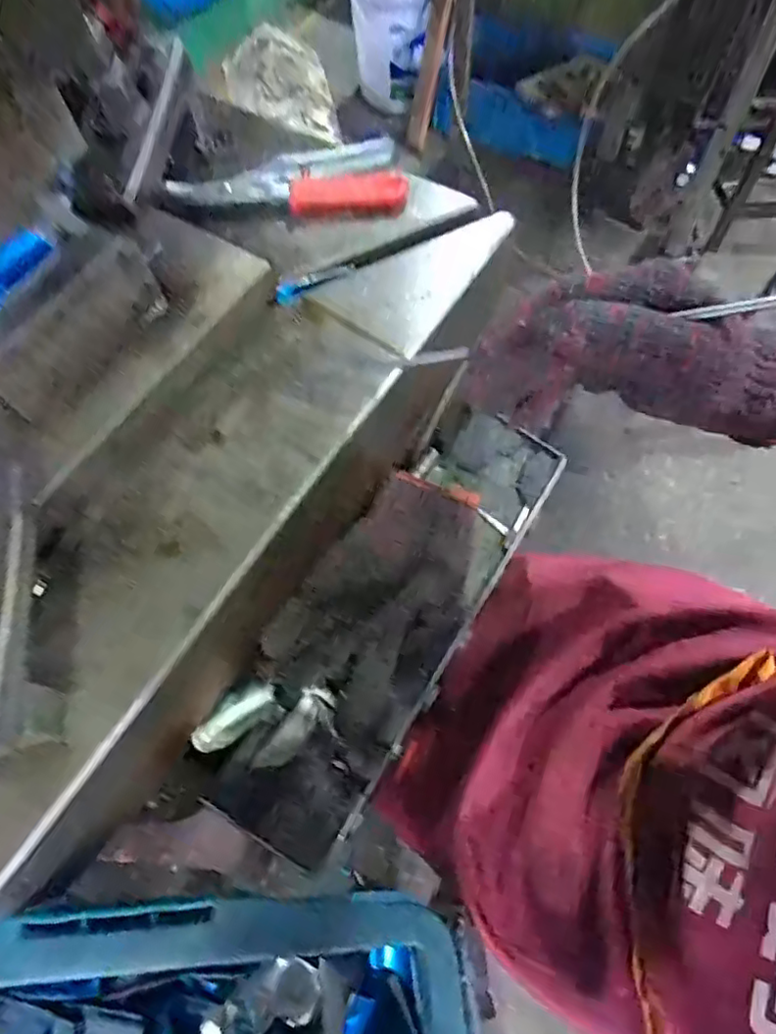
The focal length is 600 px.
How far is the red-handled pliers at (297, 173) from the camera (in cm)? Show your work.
Edges: (157, 203), (396, 159)
Actual size across the line of sight ≈ 19.2 cm
Size in pixels = √((396 − 157)² + (203 − 159)²) = 243 px
Distance from the camera = focal length × actual size / size in pixels = 600 × 19.2 / 243 = 47.4 cm
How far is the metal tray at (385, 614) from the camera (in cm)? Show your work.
Edges: (497, 418), (249, 835)
Actual size across the line of sight ≈ 38.6 cm
Size in pixels = √((497 − 249)² + (835 − 418)²) = 485 px
Distance from the camera = focal length × actual size / size in pixels = 600 × 38.6 / 485 = 47.8 cm
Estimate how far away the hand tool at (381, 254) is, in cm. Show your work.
Edges: (273, 298), (485, 212)
Actual size across the line of sight ≈ 17.6 cm
Size in pixels = √((485 − 273)² + (298 − 212)²) = 229 px
Distance from the camera = focal length × actual size / size in pixels = 600 × 17.6 / 229 = 46.1 cm
